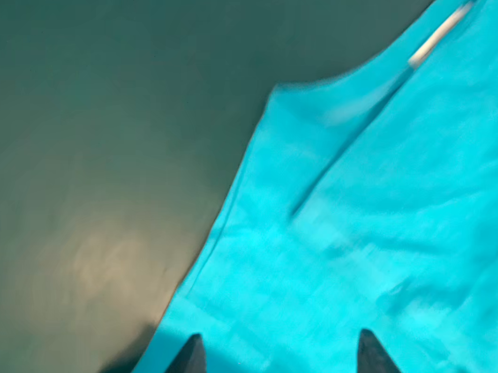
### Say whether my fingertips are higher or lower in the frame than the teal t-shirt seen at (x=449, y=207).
lower

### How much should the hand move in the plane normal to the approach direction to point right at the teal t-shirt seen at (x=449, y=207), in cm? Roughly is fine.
right 11 cm; down 3 cm

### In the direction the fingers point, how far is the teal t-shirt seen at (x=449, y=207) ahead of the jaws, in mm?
~94 mm

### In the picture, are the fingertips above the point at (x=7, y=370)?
yes

